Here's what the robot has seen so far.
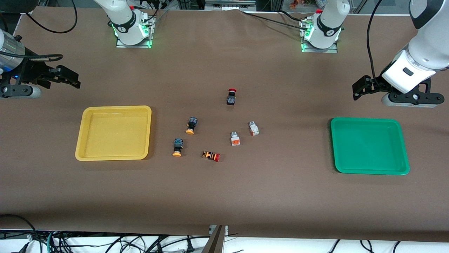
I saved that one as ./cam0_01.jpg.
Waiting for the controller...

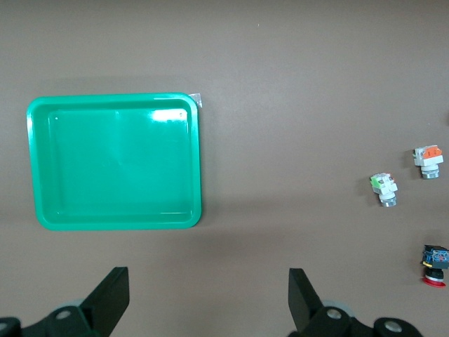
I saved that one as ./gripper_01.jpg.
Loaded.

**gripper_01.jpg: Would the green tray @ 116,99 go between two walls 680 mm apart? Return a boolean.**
true

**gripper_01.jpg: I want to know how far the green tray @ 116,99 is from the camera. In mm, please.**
approximately 514 mm

